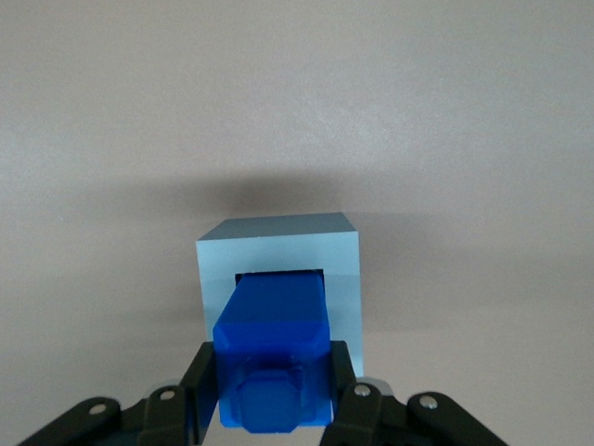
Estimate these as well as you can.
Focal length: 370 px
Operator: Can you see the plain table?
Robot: yes
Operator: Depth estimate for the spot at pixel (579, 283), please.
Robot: 28.6 centimetres
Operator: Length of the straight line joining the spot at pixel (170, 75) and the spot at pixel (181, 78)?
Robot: 0.9 centimetres
